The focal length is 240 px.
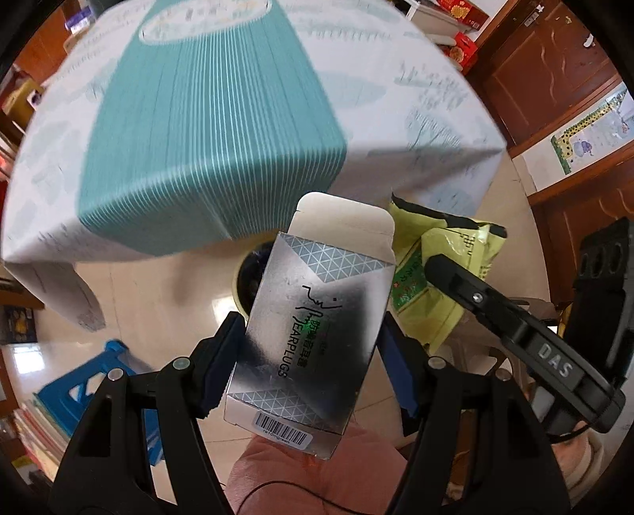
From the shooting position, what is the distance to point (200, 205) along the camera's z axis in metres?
0.171

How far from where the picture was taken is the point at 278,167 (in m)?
0.164

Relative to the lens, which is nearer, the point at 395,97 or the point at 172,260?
the point at 395,97

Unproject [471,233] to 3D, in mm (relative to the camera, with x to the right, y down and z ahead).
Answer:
(94, -9, 122)

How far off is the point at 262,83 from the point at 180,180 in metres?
0.110

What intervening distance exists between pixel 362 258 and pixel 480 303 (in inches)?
2.94

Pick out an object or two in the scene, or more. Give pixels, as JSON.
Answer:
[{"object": "bin", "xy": [250, 277]}]

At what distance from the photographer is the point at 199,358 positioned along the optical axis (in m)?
0.077

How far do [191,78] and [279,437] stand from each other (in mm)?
278

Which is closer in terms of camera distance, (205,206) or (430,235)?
(430,235)

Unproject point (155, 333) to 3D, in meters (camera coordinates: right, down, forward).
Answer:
(-0.534, 0.292, 0.678)

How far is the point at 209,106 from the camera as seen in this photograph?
162 millimetres

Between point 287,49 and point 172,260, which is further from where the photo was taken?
point 172,260

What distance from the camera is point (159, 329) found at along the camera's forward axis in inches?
26.93

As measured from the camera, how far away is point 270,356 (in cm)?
10.4

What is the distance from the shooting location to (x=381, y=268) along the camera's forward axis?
110 millimetres

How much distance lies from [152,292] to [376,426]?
38.05 inches

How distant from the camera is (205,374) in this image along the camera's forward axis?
69 millimetres
